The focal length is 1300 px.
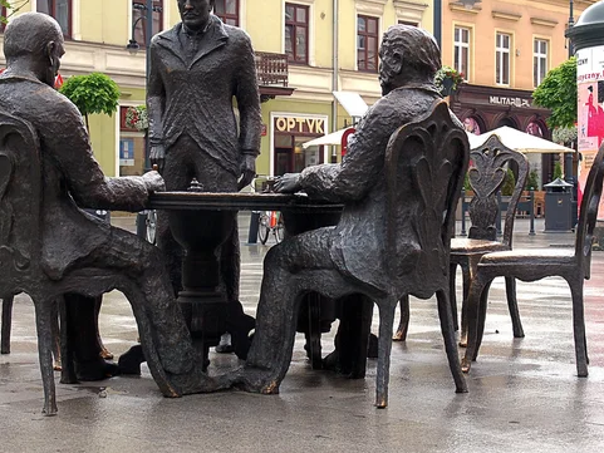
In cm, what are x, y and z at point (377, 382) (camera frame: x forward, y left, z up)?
(579, -33, -69)

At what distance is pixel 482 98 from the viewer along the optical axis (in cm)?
4826

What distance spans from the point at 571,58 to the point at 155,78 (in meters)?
33.4

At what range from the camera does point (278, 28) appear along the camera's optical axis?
1596 inches

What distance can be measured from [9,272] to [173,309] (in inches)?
30.8

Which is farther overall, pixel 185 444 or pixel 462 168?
pixel 462 168

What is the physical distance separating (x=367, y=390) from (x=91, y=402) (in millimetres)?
1317

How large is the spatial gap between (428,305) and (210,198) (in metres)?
5.14

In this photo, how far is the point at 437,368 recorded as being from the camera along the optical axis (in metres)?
7.00

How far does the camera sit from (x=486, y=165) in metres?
8.81

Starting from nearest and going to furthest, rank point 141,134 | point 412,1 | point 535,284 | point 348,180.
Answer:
point 348,180 < point 535,284 < point 141,134 < point 412,1

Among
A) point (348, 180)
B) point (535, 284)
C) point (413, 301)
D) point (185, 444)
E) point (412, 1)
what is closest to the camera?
point (185, 444)

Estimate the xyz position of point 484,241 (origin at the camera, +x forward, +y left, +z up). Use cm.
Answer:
(828, -115, -10)

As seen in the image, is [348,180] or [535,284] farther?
[535,284]

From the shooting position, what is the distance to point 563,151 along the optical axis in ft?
92.7

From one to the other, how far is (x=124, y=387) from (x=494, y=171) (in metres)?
3.44

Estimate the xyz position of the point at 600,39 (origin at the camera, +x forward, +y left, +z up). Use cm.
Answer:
(1877, -429, 269)

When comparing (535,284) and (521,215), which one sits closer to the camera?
(535,284)

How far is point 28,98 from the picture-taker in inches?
222

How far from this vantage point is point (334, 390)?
6232 mm

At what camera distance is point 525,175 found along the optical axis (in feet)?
29.0

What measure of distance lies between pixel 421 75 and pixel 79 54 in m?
30.2

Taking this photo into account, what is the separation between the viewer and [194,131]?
7.38m
